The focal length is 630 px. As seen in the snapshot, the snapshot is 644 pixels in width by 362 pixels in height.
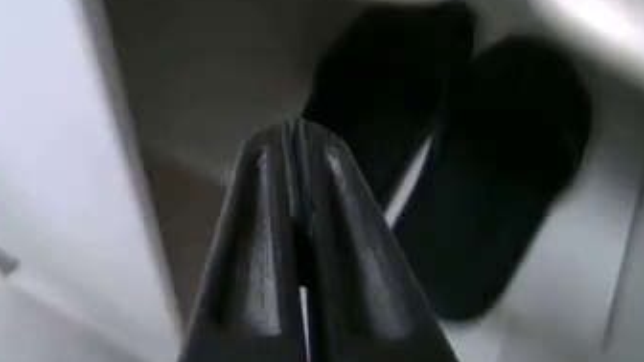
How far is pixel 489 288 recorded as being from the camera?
41.1 centimetres

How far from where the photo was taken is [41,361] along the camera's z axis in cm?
73.0

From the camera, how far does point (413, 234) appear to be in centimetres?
42.3

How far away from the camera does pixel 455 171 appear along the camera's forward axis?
0.436 meters

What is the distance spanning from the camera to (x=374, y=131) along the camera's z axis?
45.3 cm

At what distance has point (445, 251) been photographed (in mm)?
418

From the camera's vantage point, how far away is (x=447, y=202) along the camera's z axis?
1.407 feet

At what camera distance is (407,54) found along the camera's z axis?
0.474 metres

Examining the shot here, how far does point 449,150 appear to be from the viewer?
441mm
